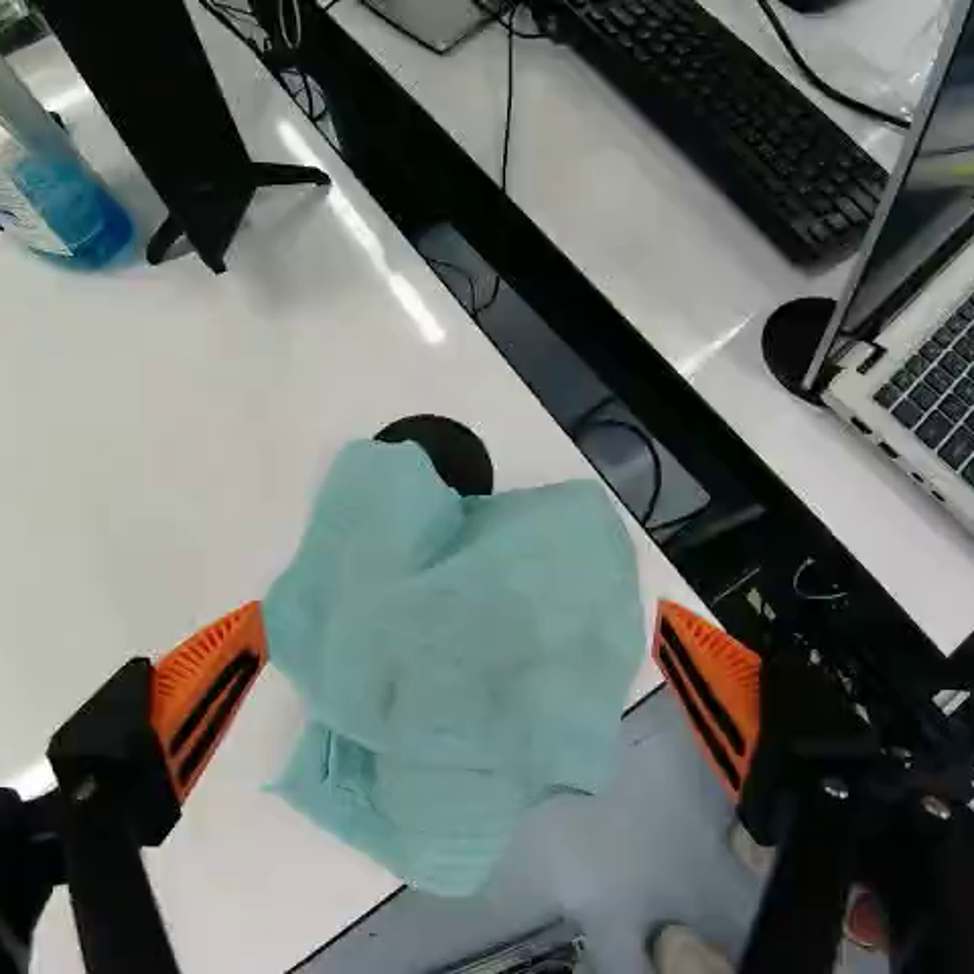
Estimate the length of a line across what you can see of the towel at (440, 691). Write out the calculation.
True size ≈ 20.0 cm
Edge pixels: (402, 877), (481, 498)
Size in the image = √((481 − 402)² + (877 − 498)²) = 387 px
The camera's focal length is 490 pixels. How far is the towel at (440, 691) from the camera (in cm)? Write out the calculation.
Distance from the camera = focal length × true size / size in the image = 490 × 20.0 / 387 = 25.3 cm
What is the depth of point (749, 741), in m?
0.118
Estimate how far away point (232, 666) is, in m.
0.154
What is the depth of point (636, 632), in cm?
26.2
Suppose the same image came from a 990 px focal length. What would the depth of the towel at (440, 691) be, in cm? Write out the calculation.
Distance from the camera = focal length × true size / size in the image = 990 × 20.0 / 387 = 51.2 cm
